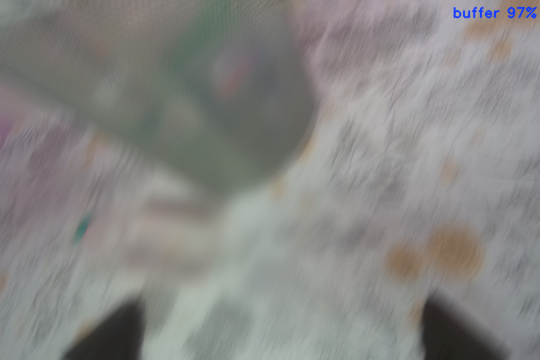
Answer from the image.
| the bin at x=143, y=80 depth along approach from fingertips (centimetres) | 12.3 |
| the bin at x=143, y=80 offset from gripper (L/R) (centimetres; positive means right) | -9.1 |
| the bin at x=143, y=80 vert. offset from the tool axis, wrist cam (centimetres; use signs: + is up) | 4.5 |
